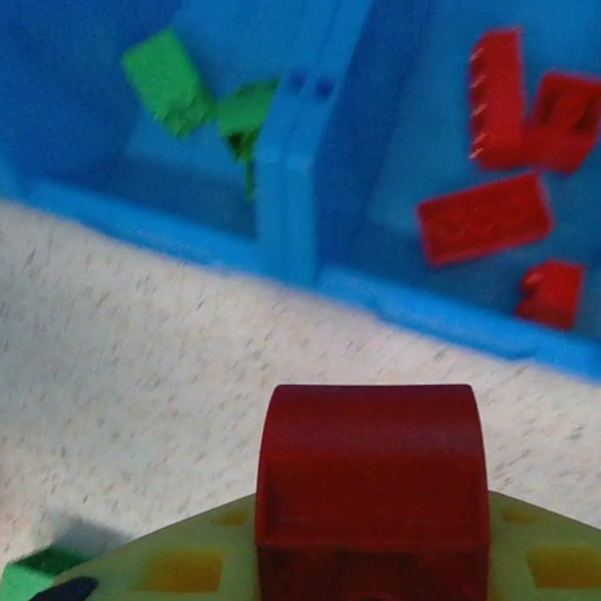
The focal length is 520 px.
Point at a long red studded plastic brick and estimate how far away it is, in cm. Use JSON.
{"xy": [496, 76], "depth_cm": 26.6}
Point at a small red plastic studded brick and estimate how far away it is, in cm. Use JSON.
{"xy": [481, 221], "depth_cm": 26.8}
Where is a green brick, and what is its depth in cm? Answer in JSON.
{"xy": [27, 574], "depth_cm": 25.5}
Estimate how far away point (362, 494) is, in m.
0.072
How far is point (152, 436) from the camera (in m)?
0.291
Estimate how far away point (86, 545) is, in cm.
28.6
